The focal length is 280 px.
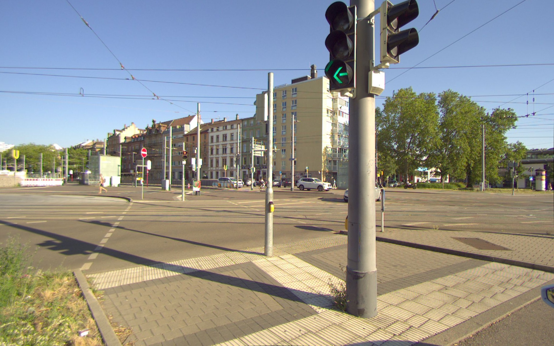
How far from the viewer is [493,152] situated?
5896 centimetres

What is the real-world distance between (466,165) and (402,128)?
23131mm

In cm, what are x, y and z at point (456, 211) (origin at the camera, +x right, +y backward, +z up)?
(835, -1338, -165)

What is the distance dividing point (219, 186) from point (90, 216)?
1263 inches

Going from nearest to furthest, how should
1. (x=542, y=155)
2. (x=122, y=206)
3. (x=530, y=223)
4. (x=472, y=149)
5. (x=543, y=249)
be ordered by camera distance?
(x=543, y=249) → (x=530, y=223) → (x=122, y=206) → (x=472, y=149) → (x=542, y=155)

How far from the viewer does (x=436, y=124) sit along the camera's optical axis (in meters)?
60.8

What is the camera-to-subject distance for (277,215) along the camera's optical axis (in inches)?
432

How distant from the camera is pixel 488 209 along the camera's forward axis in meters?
14.3

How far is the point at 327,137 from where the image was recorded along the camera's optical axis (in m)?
63.5

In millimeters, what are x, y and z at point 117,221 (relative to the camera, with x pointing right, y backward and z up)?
(-5272, -9235, -1453)

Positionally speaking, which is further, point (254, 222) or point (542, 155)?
point (542, 155)

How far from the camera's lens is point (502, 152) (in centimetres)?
6190

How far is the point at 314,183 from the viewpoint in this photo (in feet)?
120

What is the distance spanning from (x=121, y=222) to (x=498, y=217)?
45.3 ft

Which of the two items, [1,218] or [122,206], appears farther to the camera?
[122,206]

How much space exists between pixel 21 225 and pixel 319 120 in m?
56.7

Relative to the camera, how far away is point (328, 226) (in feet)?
28.9

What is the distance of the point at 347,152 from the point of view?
3.10 metres

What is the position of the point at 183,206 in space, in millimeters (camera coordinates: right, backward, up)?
(-4777, -14229, -1492)

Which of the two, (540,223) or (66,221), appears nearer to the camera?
(66,221)

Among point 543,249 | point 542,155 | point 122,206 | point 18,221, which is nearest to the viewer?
point 543,249

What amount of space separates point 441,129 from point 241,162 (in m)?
47.7

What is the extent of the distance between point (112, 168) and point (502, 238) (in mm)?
45102
